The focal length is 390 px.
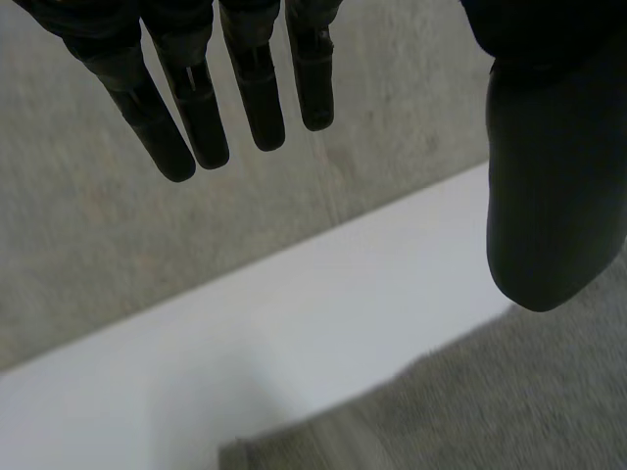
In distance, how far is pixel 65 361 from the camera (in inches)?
18.13

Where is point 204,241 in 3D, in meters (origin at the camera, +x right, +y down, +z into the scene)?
(-0.156, 0.004, 0.543)

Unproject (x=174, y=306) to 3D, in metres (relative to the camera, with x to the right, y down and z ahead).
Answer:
(-0.190, 0.094, 0.521)

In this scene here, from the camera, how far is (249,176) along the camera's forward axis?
1.794ft

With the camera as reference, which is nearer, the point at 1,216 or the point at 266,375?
the point at 266,375

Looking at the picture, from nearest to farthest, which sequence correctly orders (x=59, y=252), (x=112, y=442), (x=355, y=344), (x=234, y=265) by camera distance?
(x=112, y=442) → (x=355, y=344) → (x=59, y=252) → (x=234, y=265)

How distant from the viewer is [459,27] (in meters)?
0.632

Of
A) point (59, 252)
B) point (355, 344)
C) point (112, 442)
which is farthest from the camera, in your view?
point (59, 252)

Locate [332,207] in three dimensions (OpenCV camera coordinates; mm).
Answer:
(29, -50, 618)

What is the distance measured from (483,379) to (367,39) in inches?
19.03

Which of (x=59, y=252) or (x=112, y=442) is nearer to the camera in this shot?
(x=112, y=442)

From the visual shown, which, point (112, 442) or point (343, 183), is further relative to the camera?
point (343, 183)

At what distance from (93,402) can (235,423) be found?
16.0 centimetres

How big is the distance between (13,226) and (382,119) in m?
0.521

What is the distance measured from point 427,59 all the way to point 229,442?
608mm

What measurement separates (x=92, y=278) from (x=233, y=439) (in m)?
0.309

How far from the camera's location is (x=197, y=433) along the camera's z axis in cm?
31.2

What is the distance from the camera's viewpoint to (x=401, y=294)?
43.7 cm

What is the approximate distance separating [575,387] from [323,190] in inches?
15.76

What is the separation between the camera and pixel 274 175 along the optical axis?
56.2 cm

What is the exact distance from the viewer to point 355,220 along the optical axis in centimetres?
63.5

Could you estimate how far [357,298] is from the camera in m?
0.446

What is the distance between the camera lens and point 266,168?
0.555 metres
